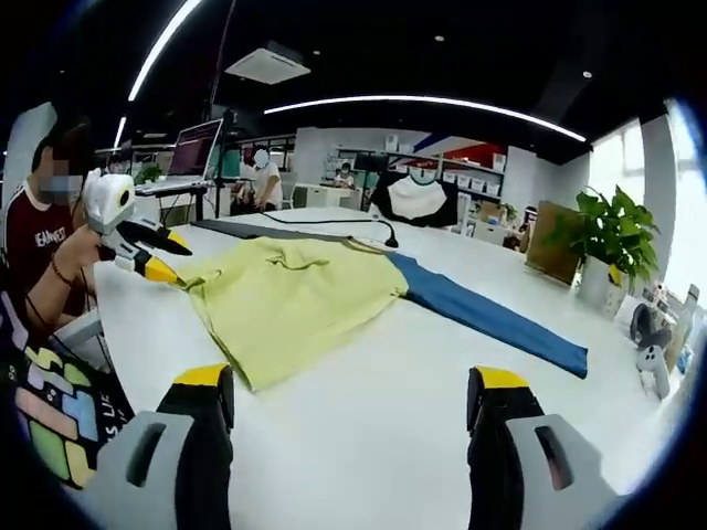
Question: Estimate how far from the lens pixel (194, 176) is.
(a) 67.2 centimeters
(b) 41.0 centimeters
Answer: a

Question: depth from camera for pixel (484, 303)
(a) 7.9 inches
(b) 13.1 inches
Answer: b

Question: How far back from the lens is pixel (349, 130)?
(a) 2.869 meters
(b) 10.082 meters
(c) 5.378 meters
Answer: c

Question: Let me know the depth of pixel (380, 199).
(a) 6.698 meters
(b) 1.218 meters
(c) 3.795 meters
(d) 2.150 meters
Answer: b

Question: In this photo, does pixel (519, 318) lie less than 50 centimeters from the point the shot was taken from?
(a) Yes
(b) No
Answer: a

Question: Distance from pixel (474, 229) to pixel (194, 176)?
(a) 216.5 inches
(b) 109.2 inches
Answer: b

